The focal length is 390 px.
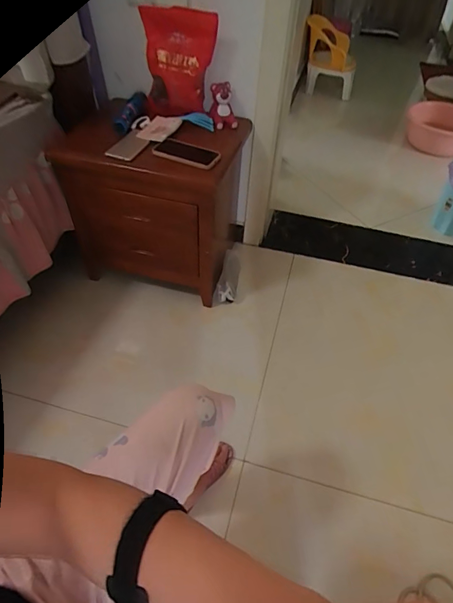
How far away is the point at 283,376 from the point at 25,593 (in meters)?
0.761

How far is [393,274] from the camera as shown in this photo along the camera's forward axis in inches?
54.56

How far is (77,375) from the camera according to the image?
107.0 centimetres

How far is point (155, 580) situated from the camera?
0.266 metres

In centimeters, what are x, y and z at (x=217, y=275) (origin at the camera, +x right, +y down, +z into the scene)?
(-2.8, -8.4, 123.3)

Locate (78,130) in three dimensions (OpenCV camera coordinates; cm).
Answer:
(-42.1, -48.7, 110.8)

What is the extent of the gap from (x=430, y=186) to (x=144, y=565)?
5.988 ft

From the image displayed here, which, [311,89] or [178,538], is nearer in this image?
[178,538]

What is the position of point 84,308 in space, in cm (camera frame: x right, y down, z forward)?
(-42.1, 2.2, 115.5)

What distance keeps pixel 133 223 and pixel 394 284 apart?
34.75 inches

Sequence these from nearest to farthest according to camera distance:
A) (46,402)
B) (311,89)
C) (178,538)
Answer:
(178,538), (46,402), (311,89)

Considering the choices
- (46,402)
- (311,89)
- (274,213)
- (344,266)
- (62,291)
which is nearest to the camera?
(46,402)

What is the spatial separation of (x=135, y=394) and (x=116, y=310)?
274 mm

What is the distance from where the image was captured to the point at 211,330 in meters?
1.179

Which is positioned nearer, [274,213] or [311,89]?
[274,213]

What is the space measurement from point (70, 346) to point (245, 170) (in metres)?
0.751

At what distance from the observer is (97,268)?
126.9 centimetres

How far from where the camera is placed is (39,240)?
108.3 centimetres

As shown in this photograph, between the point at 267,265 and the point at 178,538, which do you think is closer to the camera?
the point at 178,538

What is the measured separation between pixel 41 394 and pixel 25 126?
684 mm

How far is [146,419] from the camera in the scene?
543 millimetres

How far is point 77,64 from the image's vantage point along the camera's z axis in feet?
3.614

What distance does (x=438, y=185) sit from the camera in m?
1.665
